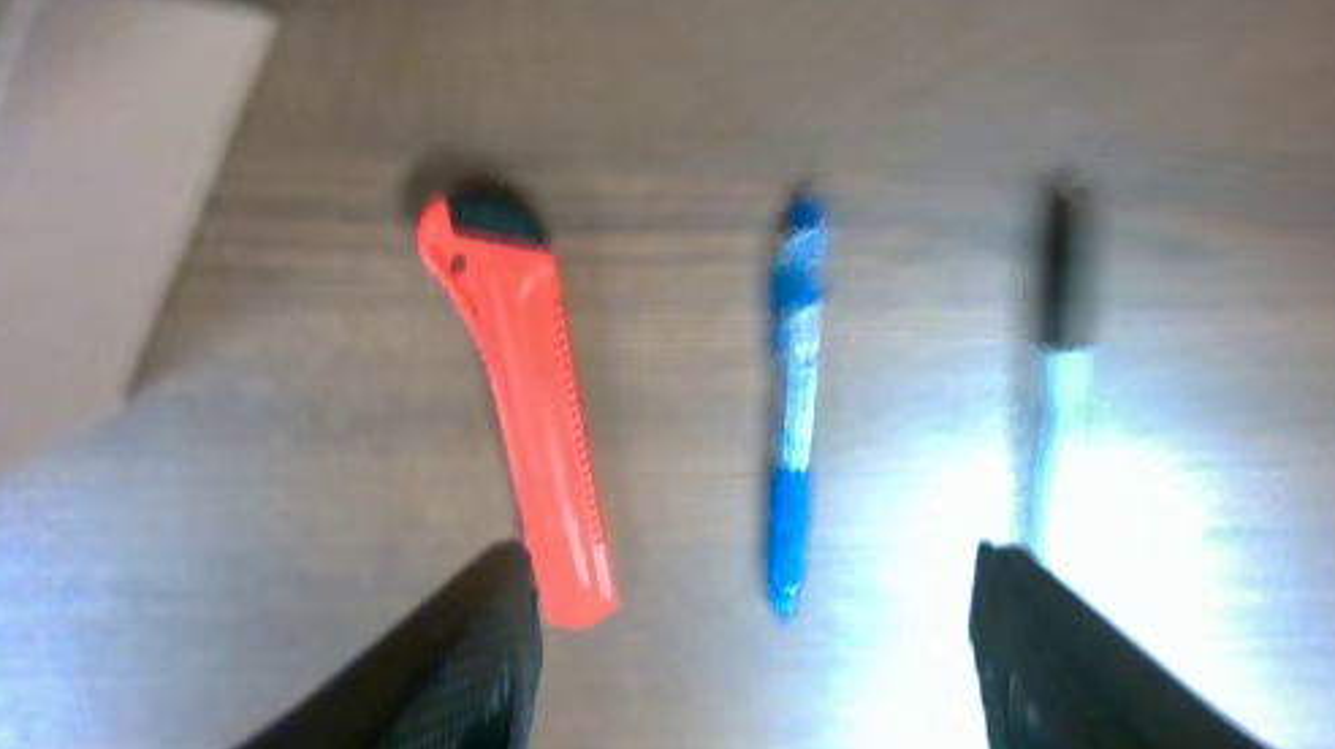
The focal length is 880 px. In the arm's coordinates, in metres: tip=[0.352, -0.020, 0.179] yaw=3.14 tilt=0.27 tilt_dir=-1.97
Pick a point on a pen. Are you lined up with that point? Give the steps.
Pen: pixel (801, 256)
Going straight down, the gripper lands at: (701, 265)
Error right in the image ≈ 0.031 m
Error up in the image ≈ 0.003 m
Image right, in the arm's axes = (cos(yaw), sin(yaw)) = (cos(3.14), sin(3.14)) = (-1.000, 0.002)
Image up, in the arm's axes = (-sin(yaw), cos(yaw)) = (-0.002, -1.000)
Move = error right · image right + error up · image up = 0.031 · (-1.000, 0.002) + 0.003 · (-0.002, -1.000) = (-0.031, -0.003) m
New position = tip + move = (0.352, -0.020) + (-0.031, -0.003) = (0.321, -0.023) m
Distance to move = √((-0.031)² + (-0.003)²) = 0.031 m
Lined up (within 0.02 m)? 0.031 ≥ 0.02, so no
